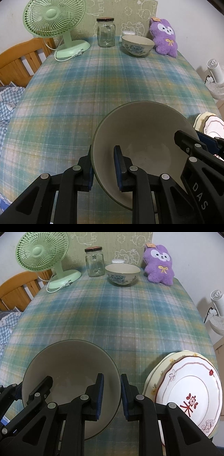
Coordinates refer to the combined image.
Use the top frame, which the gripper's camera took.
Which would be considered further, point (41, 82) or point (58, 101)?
point (41, 82)

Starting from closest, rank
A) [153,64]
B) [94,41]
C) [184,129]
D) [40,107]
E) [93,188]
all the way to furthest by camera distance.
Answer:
[184,129], [93,188], [40,107], [153,64], [94,41]

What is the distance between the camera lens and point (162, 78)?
0.973 feet

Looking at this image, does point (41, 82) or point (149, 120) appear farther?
point (41, 82)

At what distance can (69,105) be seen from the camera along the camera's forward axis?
0.759ft

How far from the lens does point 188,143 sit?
8.6 centimetres

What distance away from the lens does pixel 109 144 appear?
0.113m

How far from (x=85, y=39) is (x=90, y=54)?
0.200m

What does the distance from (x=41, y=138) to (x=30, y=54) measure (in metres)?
0.619

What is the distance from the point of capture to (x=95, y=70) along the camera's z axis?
304mm

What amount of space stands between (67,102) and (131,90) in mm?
159

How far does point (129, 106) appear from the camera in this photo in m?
0.125

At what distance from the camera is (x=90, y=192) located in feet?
0.447

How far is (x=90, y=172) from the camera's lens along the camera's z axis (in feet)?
0.231

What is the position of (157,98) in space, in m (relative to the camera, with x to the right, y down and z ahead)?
(0.115, -0.037, 0.249)

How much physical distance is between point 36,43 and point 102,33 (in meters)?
0.403

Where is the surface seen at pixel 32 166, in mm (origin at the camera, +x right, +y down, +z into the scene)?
(-161, 109, 150)

